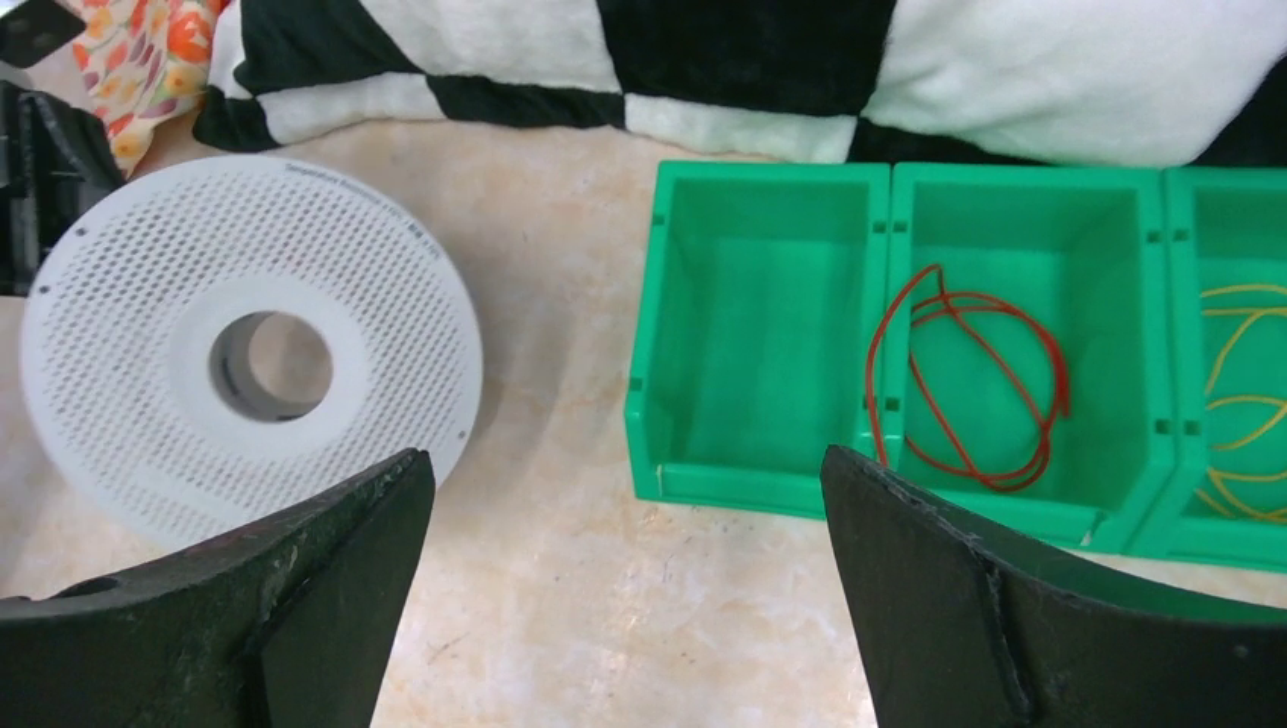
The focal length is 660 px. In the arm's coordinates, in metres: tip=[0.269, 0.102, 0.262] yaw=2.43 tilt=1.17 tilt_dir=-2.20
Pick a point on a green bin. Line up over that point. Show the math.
Green bin: pixel (759, 486)
Where the gripper would land: (712, 523)
Error right in the image ≈ 0.029 m
Error up in the image ≈ 0.016 m
Image right, in the arm's axes = (cos(yaw), sin(yaw)) = (cos(2.43), sin(2.43)) = (-0.757, 0.653)
Image up, in the arm's axes = (-sin(yaw), cos(yaw)) = (-0.653, -0.757)
Move = error right × image right + error up × image up = 0.029 × (-0.757, 0.653) + 0.016 × (-0.653, -0.757) = (-0.032, 0.007) m
Target = tip + move = (0.269, 0.102) + (-0.032, 0.007) = (0.237, 0.109) m
Distance to move = √((-0.032)² + 0.007²) = 0.033 m
Lined up before moving (within 0.02 m)? 0.033 ≥ 0.02, so no
